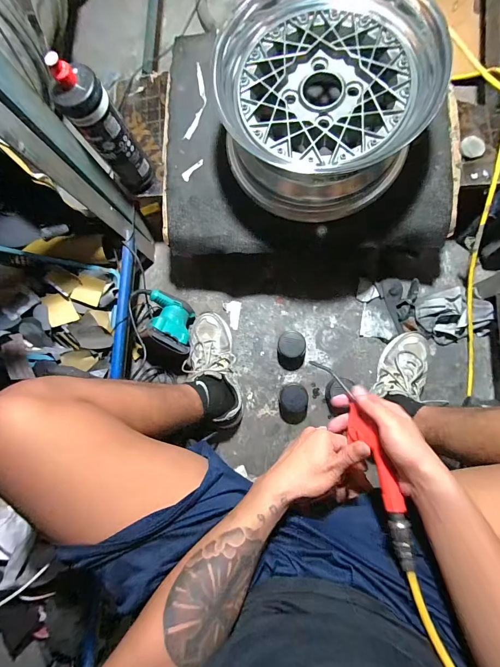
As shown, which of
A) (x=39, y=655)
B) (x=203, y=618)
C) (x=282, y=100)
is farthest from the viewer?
(x=39, y=655)

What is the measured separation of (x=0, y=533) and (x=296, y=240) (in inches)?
33.87

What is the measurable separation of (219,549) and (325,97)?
847 millimetres

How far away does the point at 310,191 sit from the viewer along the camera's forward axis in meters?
0.66

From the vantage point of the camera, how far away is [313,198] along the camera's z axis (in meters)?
0.67

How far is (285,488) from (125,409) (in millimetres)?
244

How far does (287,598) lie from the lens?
1.126ft

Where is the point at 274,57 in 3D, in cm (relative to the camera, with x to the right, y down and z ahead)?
(4.5, -50.3, 56.5)

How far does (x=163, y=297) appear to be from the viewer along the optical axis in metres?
0.78

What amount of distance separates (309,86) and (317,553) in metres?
0.86

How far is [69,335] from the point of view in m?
0.69

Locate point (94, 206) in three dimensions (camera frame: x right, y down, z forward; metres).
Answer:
(-0.298, -0.244, 0.595)

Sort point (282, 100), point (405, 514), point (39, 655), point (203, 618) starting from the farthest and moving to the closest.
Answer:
1. point (39, 655)
2. point (282, 100)
3. point (405, 514)
4. point (203, 618)

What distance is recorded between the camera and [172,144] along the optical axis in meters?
0.69

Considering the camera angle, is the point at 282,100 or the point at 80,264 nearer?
the point at 282,100

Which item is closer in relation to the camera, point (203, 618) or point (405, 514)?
point (203, 618)

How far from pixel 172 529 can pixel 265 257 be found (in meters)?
0.61

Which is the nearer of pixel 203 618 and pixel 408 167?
pixel 203 618

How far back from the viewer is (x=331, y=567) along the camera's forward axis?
1.186 ft

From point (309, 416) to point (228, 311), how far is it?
341 mm

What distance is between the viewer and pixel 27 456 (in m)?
0.33

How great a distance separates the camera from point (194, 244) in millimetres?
697

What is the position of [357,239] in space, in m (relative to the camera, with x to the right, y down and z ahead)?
(0.258, -0.226, 0.743)
